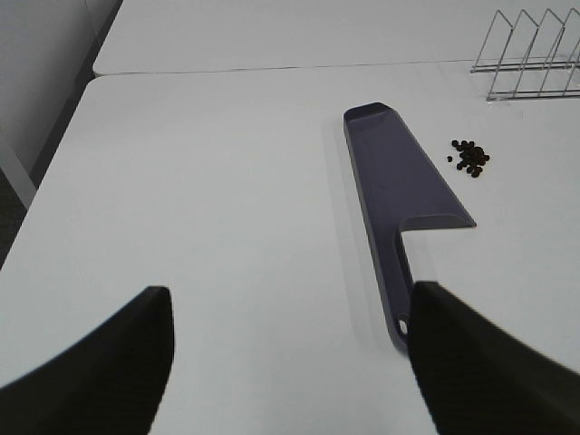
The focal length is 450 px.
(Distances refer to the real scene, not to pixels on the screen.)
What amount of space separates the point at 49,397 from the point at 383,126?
0.561 meters

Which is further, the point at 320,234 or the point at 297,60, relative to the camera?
the point at 297,60

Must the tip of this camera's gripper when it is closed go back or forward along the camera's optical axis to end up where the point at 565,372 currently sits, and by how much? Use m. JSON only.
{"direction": "back", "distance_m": 0.044}

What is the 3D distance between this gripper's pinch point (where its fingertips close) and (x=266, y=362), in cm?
27.8

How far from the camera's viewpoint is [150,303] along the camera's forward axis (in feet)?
0.341

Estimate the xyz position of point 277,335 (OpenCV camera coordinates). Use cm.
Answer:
(-0.9, 12.1, 39.3)

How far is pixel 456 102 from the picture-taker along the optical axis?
2.078 feet

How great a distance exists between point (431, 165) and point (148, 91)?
0.416 m

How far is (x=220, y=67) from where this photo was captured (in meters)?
0.708

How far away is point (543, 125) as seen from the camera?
1.953 ft

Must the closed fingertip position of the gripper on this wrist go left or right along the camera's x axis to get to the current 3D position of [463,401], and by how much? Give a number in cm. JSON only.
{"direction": "right", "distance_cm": 3.5}

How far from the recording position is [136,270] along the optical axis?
445mm

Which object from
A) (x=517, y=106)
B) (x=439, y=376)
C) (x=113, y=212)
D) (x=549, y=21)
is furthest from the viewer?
(x=549, y=21)

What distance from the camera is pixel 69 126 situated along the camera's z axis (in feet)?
1.995

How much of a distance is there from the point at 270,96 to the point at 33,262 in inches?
14.54

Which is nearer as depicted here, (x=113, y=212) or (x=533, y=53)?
(x=113, y=212)

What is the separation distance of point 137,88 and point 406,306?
497mm

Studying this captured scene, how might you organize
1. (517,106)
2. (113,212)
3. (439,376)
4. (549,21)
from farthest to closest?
(549,21), (517,106), (113,212), (439,376)

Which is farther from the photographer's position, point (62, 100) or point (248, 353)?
point (62, 100)

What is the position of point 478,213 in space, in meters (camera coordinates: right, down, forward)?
(0.207, 0.017, 0.490)

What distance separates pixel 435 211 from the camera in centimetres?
48.9

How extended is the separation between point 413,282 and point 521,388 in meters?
0.371

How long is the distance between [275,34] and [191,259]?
18.79 inches

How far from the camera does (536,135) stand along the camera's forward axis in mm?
581

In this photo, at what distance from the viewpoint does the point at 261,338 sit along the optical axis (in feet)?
1.285

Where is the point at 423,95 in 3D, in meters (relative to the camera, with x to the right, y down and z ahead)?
(0.195, -0.147, 0.646)

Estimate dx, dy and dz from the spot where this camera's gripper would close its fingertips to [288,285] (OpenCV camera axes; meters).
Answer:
(0.000, 0.052, 0.308)
